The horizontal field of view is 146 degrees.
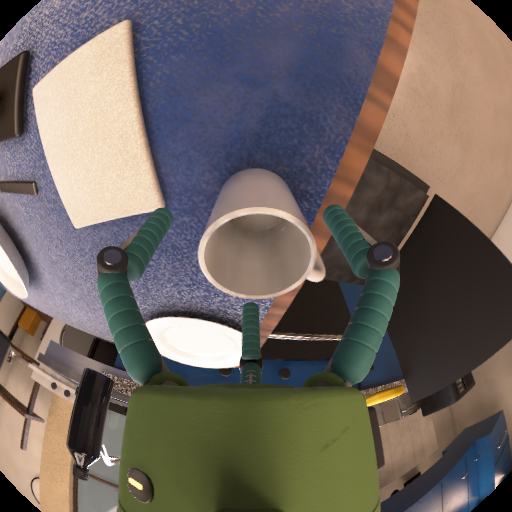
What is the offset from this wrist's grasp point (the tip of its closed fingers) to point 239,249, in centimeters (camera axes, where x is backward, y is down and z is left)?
(-6.4, -0.4, 1.1)

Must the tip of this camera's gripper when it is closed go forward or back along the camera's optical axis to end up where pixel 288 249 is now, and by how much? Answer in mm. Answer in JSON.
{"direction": "forward", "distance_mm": 48}

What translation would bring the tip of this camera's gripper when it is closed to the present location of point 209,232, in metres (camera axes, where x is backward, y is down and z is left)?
(0.013, -0.011, 0.023)

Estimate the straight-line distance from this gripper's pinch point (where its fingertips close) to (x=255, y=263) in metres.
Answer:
0.056

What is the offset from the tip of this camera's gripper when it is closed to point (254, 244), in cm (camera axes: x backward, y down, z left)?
(-7.7, -0.9, -0.3)

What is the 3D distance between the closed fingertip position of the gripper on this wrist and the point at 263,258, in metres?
0.061

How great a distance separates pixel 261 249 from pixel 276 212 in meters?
0.092

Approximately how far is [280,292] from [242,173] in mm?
109

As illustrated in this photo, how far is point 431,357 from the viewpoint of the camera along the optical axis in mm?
350

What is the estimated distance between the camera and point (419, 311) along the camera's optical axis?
0.442m

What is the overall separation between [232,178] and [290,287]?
0.108 m

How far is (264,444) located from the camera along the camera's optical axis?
0.024m

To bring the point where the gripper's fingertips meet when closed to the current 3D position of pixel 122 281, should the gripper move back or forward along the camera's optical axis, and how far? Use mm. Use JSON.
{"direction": "back", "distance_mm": 66}

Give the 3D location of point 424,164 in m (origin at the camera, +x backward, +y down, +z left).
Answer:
(-0.820, -0.550, -1.012)

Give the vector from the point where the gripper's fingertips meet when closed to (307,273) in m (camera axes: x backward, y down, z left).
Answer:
(-0.011, 0.015, -0.042)

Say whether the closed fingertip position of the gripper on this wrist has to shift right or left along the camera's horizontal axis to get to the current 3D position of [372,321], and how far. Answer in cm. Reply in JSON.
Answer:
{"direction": "right", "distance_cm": 4.1}

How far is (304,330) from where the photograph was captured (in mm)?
823

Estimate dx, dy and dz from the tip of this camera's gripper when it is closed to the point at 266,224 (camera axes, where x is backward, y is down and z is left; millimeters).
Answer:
(-88, -32, -16)

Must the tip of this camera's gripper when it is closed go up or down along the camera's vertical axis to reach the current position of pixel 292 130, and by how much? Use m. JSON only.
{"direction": "up", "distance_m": 0.113}

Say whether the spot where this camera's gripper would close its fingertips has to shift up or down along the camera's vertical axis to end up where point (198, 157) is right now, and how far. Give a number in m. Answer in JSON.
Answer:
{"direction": "up", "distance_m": 0.093}
